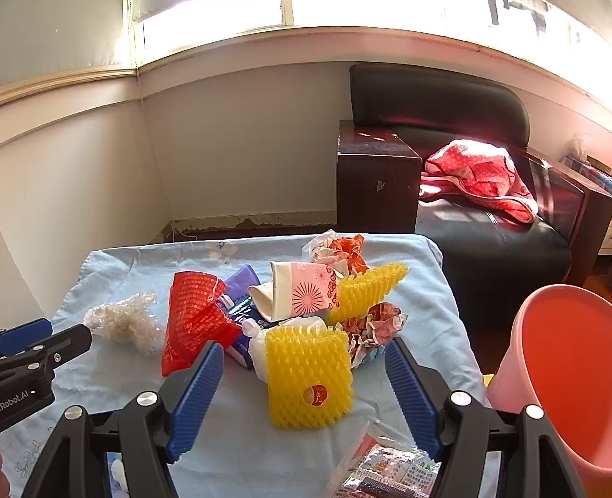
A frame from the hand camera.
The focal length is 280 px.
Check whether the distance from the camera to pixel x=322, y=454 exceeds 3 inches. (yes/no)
Yes.
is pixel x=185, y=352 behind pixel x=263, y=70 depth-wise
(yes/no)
No.
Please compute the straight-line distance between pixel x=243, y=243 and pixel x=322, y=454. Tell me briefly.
Around 11.1 inches, point to point.
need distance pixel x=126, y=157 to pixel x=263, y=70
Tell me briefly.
Approximately 28.8 inches.
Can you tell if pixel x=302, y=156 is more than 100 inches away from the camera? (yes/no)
No.
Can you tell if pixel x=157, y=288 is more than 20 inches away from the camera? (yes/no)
No.
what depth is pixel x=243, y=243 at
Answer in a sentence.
The camera is 14.7 inches from pixel x=243, y=243.
